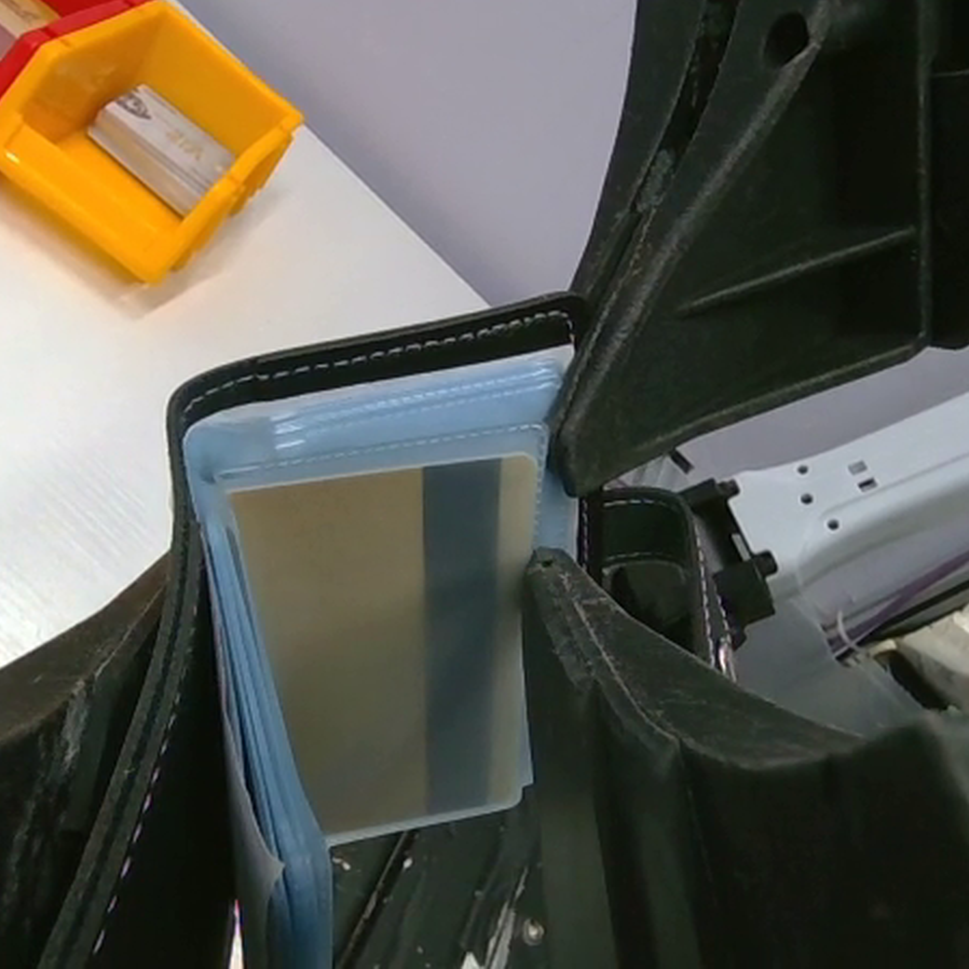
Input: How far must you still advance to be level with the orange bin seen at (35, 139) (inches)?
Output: About 13.7 in, forward only.
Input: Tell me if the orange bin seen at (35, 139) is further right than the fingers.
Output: no
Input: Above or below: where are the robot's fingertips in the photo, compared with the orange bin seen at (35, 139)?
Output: The robot's fingertips appear below the orange bin seen at (35, 139) in the photo.
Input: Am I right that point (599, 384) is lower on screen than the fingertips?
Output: No.
